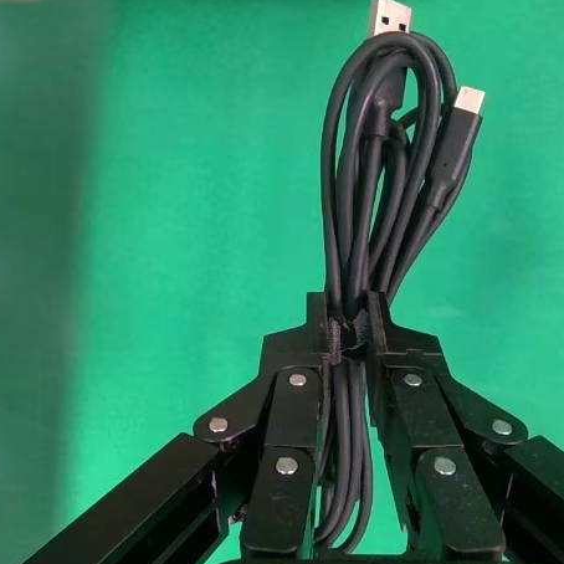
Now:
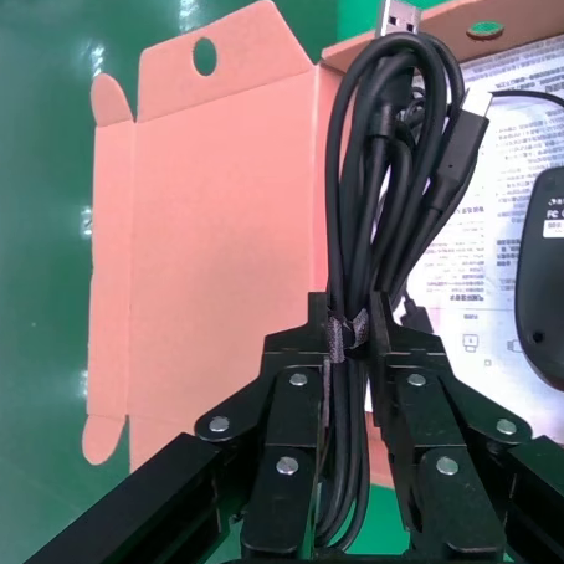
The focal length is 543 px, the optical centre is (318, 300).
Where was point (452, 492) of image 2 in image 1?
on the gripper
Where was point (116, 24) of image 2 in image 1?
out of view
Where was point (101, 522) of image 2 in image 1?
on the gripper
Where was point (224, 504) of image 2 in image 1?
on the gripper
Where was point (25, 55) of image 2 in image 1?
out of view
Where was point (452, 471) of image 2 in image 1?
on the gripper
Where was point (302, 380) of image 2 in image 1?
on the gripper
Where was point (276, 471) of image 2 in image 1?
on the gripper
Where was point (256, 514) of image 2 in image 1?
on the gripper
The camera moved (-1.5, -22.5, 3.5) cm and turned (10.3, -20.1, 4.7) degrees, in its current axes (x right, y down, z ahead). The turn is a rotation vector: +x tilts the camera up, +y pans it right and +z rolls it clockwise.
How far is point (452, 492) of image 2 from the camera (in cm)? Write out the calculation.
In image 1: it moves with the camera, so can't triangulate
Estimated depth ≈ 8.9 cm
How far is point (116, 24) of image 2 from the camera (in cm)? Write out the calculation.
In image 1: out of view, so can't triangulate
Estimated depth ≈ 45.9 cm
